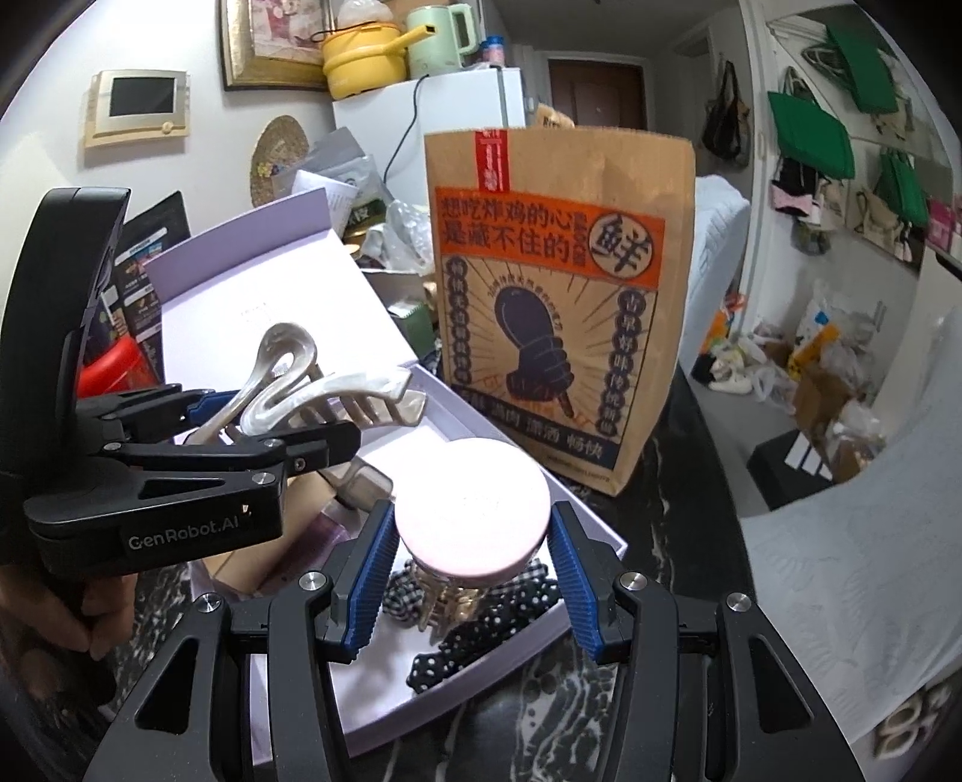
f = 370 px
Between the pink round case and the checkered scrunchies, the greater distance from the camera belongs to the checkered scrunchies.
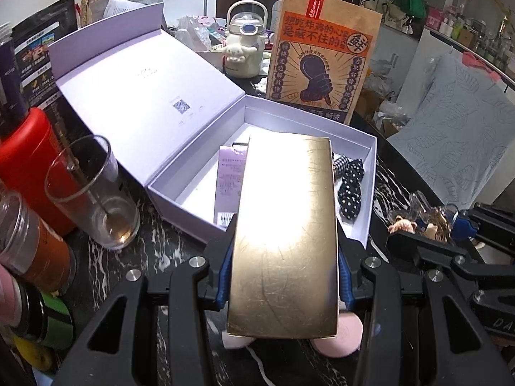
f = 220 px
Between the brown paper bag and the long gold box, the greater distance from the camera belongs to the brown paper bag.
